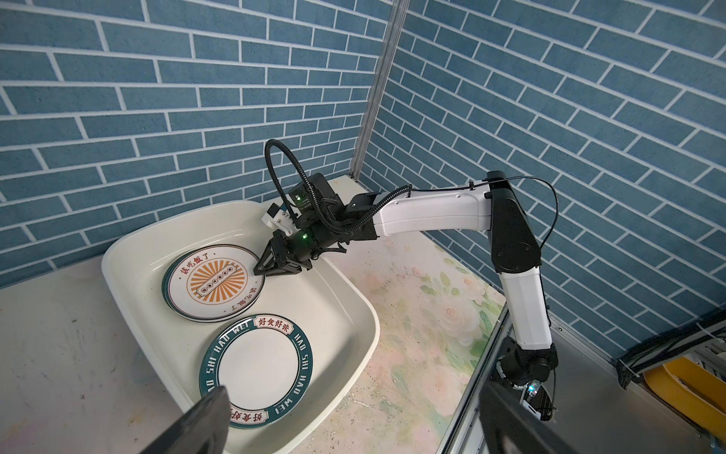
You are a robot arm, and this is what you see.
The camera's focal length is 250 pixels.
measured fingertip distance to the teal-lettered plate at pixel 258,358: 419 millimeters.
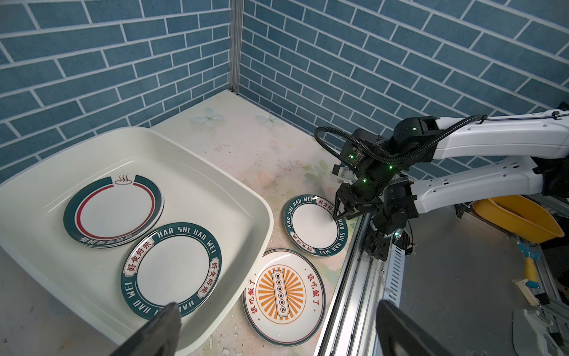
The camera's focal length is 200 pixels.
measured fingertip distance to the lettered plate at pixel 283,293: 371 millimeters.
